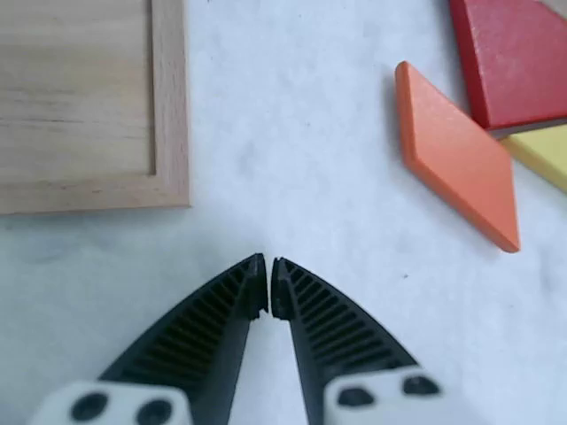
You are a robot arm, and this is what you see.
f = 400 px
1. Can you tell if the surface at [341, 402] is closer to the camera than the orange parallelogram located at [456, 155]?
Yes.
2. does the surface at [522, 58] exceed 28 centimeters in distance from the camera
No.
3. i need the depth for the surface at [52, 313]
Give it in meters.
0.14 meters.
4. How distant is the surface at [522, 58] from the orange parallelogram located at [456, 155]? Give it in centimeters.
5 centimeters.
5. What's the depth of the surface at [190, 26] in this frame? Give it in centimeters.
15 centimeters.
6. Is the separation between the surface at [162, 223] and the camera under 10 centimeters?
No.
